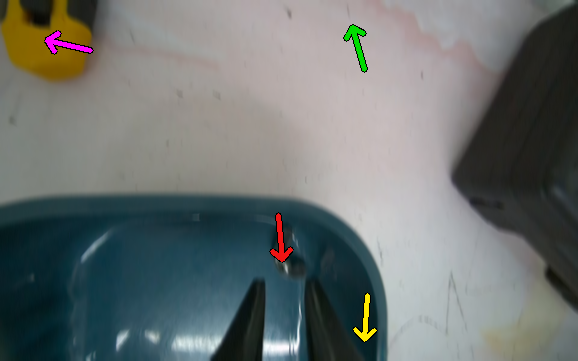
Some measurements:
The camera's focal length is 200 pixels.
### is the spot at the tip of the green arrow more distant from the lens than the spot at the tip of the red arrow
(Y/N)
Y.

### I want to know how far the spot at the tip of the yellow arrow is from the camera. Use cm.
Its depth is about 9.2 centimeters.

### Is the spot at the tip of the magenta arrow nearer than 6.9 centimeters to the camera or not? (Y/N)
N.

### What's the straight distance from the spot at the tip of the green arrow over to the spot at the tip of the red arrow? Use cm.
About 16.9 centimeters, straight-line.

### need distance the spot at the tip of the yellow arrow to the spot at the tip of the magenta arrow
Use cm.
They're about 20.2 centimeters apart.

